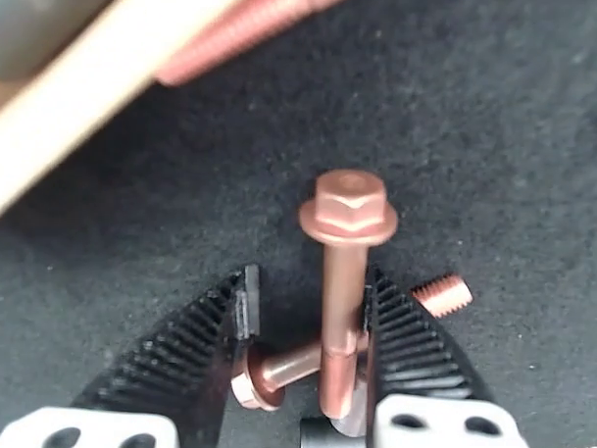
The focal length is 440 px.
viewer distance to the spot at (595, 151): 10 centimetres
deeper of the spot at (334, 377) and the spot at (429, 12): the spot at (334, 377)
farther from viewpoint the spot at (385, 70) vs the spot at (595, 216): the spot at (595, 216)
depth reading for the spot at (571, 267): 12 centimetres
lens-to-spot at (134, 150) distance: 10 centimetres
